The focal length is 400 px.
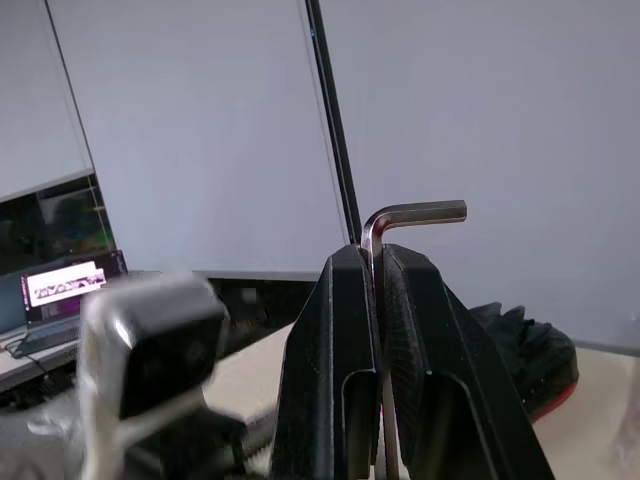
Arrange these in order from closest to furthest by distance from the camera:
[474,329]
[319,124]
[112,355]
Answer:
[474,329]
[112,355]
[319,124]

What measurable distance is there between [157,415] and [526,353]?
1.352ft

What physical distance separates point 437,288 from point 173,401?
0.12 metres

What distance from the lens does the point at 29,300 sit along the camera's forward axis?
1.25m

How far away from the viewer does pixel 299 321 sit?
0.238 ft

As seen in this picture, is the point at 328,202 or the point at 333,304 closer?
the point at 333,304

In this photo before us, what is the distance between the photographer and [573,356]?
45.6 centimetres

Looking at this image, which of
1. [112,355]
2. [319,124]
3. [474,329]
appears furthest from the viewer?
[319,124]

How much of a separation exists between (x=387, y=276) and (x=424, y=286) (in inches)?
0.64

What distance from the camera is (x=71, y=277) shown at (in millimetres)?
1312

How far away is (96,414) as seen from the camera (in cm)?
13.9

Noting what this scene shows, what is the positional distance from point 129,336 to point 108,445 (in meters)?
0.05

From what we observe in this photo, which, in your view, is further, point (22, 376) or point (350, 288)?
point (22, 376)

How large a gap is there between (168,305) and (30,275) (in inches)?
55.82

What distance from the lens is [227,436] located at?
0.15m

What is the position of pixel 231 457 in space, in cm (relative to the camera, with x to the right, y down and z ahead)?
(-3.1, 8.2, 14.7)

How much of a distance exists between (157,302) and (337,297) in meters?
0.09

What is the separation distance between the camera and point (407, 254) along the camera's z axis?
86 millimetres

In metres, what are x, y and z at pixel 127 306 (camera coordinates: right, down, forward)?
(-0.062, 0.022, 0.130)

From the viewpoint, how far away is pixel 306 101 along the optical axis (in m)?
0.96

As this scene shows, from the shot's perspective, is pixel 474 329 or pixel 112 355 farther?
pixel 112 355

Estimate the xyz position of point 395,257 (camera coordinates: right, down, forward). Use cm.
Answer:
(1.7, 0.4, 8.3)

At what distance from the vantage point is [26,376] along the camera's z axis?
999 millimetres
